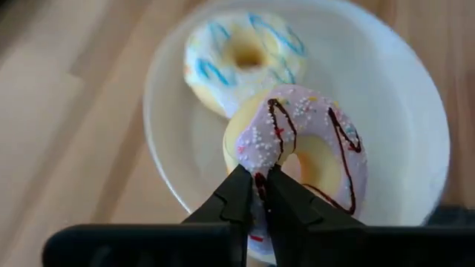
- which direction in depth does the white plate at <401, 104> travel to get to the pink donut at <303, 152>: farther from the camera or closer to it?
= closer
- Does the pink donut at <303, 152> sit farther than 4 cm from the gripper's aim axis?
= nope
- To get the pink donut at <303, 152> over to the white plate at <401, 104>, would it have to go right or left in the image?
= right
- Retreating from the white plate at <401, 104>: gripper down or up in the image?
= down
